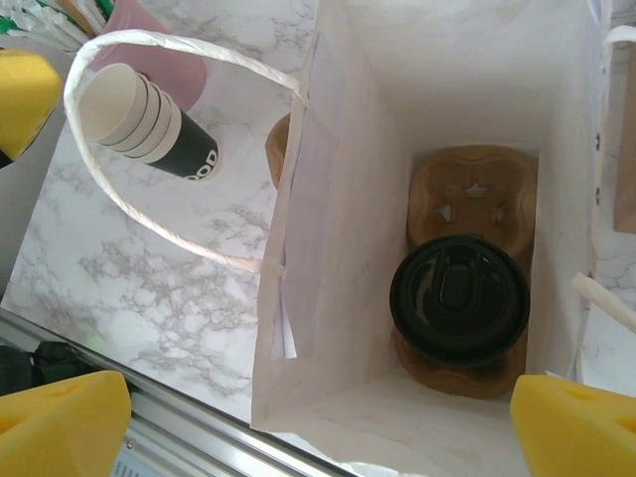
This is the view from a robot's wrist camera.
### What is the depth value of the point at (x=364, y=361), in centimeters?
Somewhere near 27.3cm.

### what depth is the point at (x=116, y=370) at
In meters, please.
That's 0.530m.

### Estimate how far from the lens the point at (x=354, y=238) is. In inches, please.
About 9.6in from the camera.

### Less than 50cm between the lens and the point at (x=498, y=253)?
Yes

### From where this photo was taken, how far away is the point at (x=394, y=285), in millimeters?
Somewhere near 273mm.

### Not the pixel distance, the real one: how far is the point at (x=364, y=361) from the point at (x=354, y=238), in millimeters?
Estimated: 90mm.

